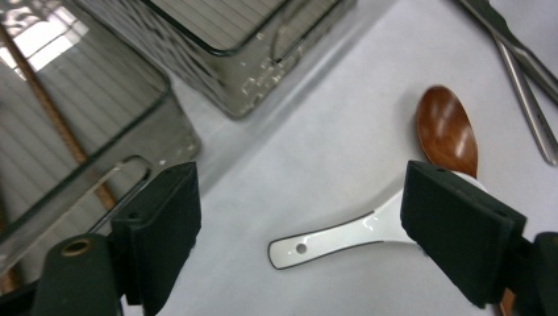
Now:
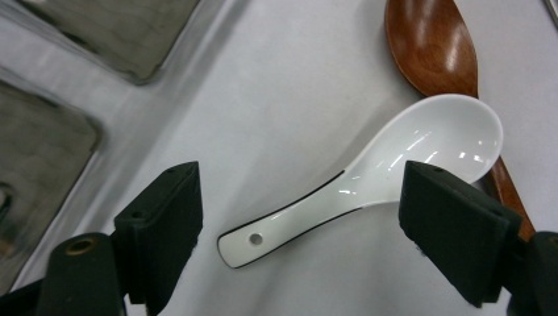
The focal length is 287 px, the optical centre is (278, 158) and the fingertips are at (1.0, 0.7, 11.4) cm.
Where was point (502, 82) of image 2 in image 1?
[495, 173]
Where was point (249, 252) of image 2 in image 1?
[293, 257]
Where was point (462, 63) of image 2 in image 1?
[467, 154]
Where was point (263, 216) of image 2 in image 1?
[308, 232]
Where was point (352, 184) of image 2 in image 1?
[377, 223]
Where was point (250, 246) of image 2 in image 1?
[295, 253]
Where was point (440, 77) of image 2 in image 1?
[450, 159]
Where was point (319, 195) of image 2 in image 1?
[352, 225]
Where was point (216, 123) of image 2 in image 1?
[283, 158]
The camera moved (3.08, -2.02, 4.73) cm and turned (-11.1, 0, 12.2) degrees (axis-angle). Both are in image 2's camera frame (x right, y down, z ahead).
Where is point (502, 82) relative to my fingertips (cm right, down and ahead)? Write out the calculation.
Match in image 1: (495, 173)
Lens distortion: small
Corrected for the turn = (495, 173) rotated by (11.1, 0, -12.2) degrees = (493, 70)
Shift in y = 70 - 82 = -12 px
Pixels from centre = 70 - 158 = -88 px
Depth = (focal length * move down - pixels from centre * move ahead) / shift = (287 * (-2.02) - (-88) * 4.73) / (-12) = (-579.74 - (-416.24)) / (-12) = -163.5 / (-12) = 13.6 cm
Right of the camera = (x - centre x) * depth / focal length = (502 - 278) * 13.6 / 287 = 10.6 cm
Down from the camera = (y - centre y) * depth / focal length = (82 - 158) * 13.6 / 287 = -3.6 cm
Offset = (right, down, depth) - fingertips = (10.6, -3.6, 13.6) - (1.0, 0.7, 11.4) = (9.6, -4.3, 2.2) cm
If I closed now, would that point be between the fingertips? no
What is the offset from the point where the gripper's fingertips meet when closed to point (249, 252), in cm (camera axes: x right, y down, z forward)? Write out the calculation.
Match in image 1: (293, 257)
Lens distortion: small
Corrected for the turn = (293, 257) rotated by (11.1, 0, -12.2) degrees = (306, 193)
Shift in y = 193 - 252 = -59 px
Pixels from centre = 193 - 158 = 35 px
Depth = (focal length * move down - pixels from centre * move ahead) / shift = (287 * (-2.02) - 35 * 4.73) / (-59) = (-579.74 - 165.55) / (-59) = -745.29 / (-59) = 12.6 cm
Right of the camera = (x - centre x) * depth / focal length = (249 - 278) * 12.6 / 287 = -1.3 cm
Down from the camera = (y - centre y) * depth / focal length = (252 - 158) * 12.6 / 287 = 4.1 cm
Offset = (right, down, depth) - fingertips = (-1.3, 4.1, 12.6) - (1.0, 0.7, 11.4) = (-2.3, 3.4, 1.2) cm
If I closed now, would that point be between the fingertips? no
